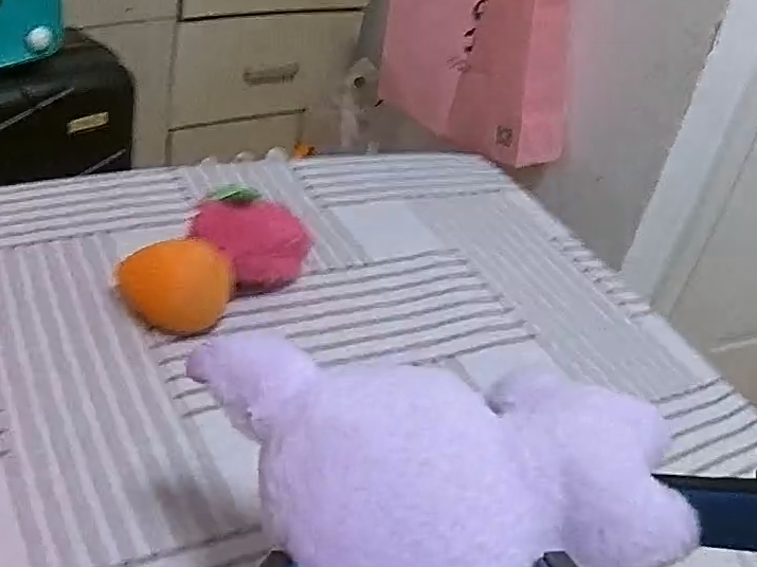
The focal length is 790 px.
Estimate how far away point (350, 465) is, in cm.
15.5
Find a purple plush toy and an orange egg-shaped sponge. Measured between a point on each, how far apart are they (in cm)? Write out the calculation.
Purple plush toy: pixel (413, 493), depth ≈ 15.1 cm
Orange egg-shaped sponge: pixel (178, 284), depth ≈ 31.6 cm
Gap in the image plane ≈ 11.5 cm
Depth gap = 31.6 - 15.1 = 16.5 cm
Distance = √(gap in the image plane² + depth gap²) = √(11.5² + 16.5²) = 20.1 cm
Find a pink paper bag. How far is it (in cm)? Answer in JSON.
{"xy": [478, 12], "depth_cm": 93.4}
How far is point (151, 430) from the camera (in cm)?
29.1
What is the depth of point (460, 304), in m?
0.402
